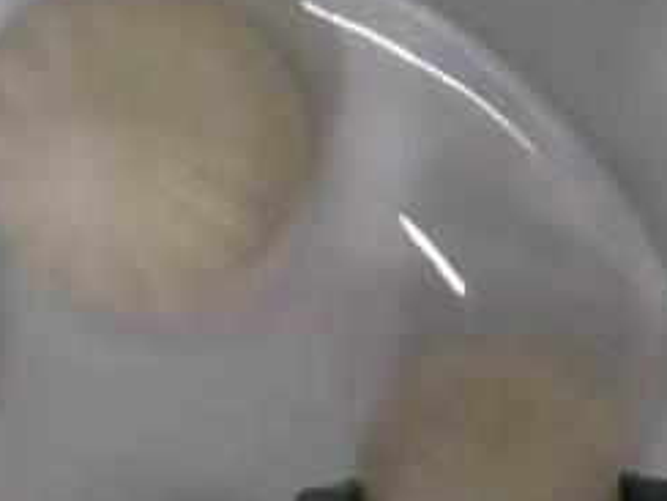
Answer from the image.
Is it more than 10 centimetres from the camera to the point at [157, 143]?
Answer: Yes.
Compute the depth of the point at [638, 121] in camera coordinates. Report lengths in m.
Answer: 0.257 metres.
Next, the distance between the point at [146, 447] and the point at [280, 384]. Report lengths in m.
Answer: 0.038 metres.
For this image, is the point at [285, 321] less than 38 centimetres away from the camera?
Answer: Yes.
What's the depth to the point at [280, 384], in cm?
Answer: 24.3 centimetres.
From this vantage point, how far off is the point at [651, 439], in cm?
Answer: 23.7 centimetres.
